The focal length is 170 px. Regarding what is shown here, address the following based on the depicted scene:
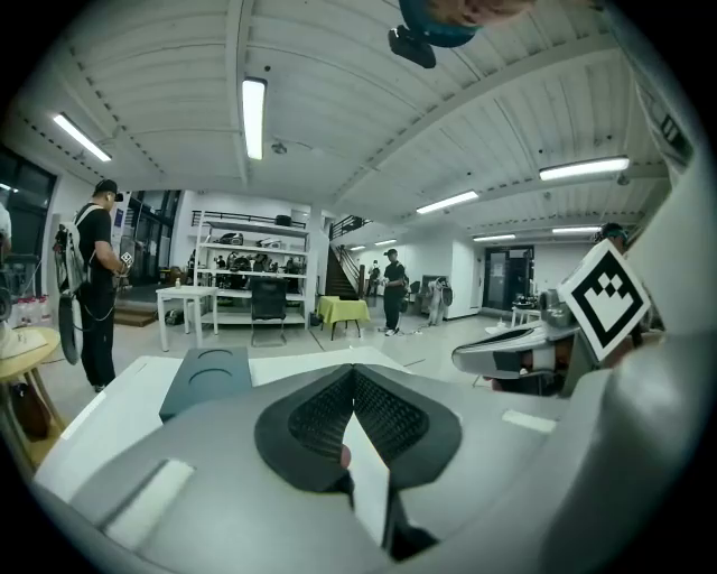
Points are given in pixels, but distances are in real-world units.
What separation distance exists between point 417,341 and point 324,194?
3.718 metres

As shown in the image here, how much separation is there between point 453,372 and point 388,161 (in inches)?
118.61

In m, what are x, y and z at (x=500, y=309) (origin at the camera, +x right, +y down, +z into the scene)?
(5.496, 0.991, 5.132)

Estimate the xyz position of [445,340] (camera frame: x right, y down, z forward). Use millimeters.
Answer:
(1850, 1143, 3068)

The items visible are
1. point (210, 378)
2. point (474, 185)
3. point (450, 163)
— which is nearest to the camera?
point (210, 378)

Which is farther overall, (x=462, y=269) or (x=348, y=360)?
(x=462, y=269)

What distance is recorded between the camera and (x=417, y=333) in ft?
11.282

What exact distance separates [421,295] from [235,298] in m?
5.061

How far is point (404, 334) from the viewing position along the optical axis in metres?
3.328

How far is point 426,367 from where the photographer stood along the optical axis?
204.8 cm

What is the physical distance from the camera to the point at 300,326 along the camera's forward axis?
325.5cm

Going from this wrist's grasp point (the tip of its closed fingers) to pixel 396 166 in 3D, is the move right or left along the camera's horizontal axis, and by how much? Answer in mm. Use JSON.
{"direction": "right", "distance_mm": 694}

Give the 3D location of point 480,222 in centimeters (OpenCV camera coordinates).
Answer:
(364.5, -176.0, 405.1)

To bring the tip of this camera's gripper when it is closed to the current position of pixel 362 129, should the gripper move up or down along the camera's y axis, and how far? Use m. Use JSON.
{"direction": "up", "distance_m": 2.001}

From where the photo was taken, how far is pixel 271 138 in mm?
1790

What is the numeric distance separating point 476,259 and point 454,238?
1.703 meters

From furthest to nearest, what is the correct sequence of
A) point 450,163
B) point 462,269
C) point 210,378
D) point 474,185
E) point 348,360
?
point 462,269 > point 474,185 > point 450,163 > point 348,360 > point 210,378

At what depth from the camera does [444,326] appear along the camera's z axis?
4.056m

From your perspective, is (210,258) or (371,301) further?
(371,301)

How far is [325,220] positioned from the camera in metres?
6.712

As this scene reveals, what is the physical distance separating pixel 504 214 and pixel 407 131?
354.4 centimetres

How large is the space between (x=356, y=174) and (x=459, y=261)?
4.032m

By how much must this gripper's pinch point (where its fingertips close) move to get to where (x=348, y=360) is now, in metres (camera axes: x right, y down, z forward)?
(-0.023, 0.203, 0.423)

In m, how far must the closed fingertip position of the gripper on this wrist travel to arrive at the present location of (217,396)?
0.277

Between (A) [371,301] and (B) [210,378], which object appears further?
(A) [371,301]

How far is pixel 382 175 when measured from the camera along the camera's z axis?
2.717 m

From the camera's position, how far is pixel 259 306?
2170 millimetres
